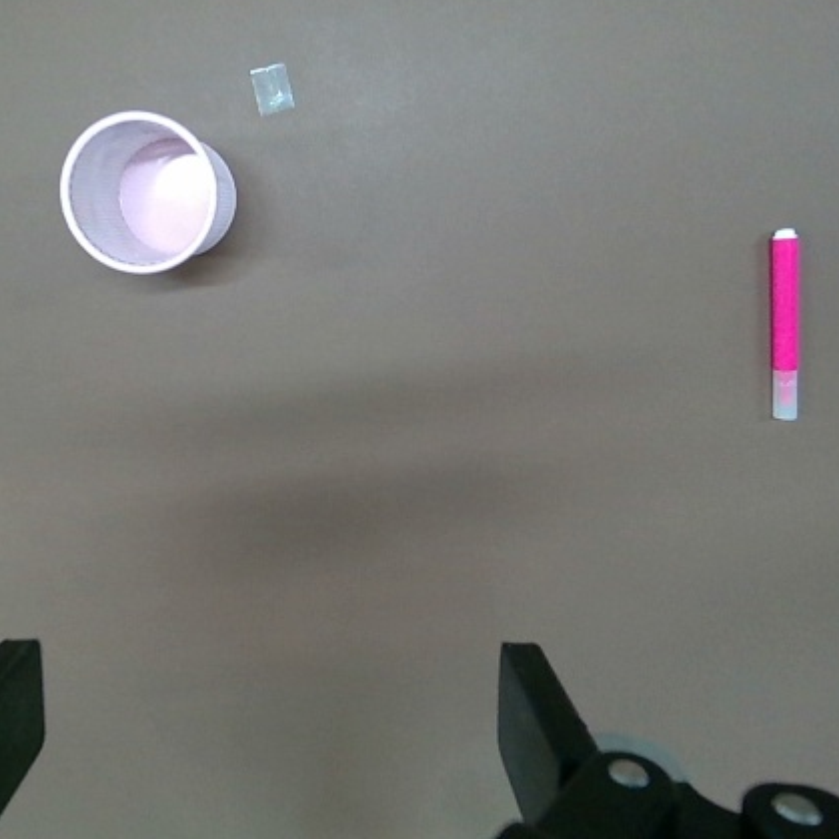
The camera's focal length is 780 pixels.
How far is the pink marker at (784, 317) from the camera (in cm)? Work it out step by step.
Real size ~ 13.3 cm
Edges: (784, 229), (784, 419)
Size in pixels = 419 - 229 = 190 px
Distance = focal length * real size / size in pixels = 780 * 13.3 / 190 = 54.6 cm
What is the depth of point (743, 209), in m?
0.52
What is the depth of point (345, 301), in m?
0.54
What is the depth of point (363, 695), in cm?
59.6
